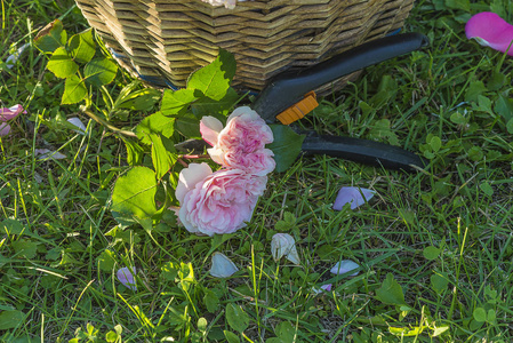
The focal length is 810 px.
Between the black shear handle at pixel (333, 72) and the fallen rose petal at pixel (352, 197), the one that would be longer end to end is the black shear handle.
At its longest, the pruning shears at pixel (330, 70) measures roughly 203 mm.
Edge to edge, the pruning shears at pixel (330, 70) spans 78 mm.
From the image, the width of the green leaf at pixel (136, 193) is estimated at 36 mm.
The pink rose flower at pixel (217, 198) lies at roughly 566 mm from the camera.
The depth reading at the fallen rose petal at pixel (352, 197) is 628 mm.
